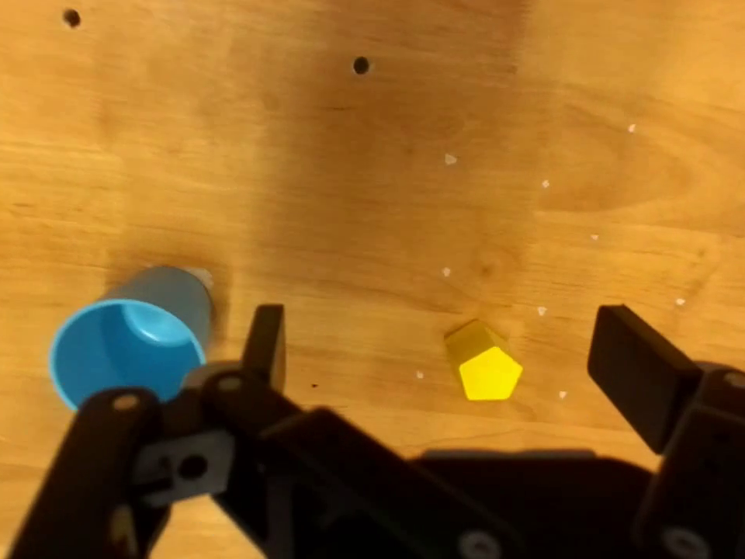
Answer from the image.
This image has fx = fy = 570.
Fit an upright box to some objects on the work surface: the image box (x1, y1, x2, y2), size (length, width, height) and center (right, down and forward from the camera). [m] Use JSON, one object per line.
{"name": "yellow pentagonal block", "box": [445, 321, 522, 400], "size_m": [0.039, 0.036, 0.042], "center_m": [0.071, 0.053, 0.379]}

